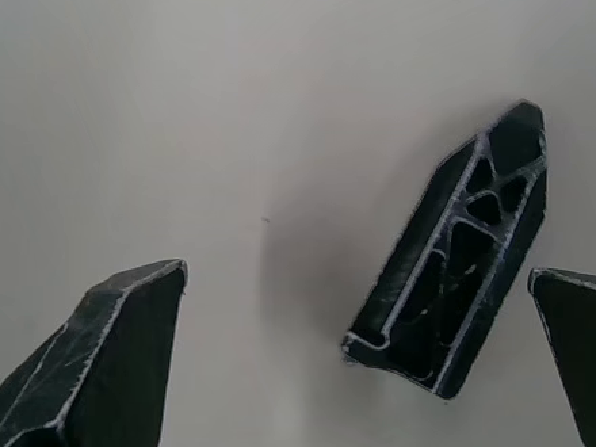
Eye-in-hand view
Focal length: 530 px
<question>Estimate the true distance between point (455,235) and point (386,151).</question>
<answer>3.3 centimeters</answer>
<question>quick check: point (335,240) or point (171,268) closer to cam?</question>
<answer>Point (171,268)</answer>
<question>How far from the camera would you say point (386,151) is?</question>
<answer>13.5 centimeters</answer>
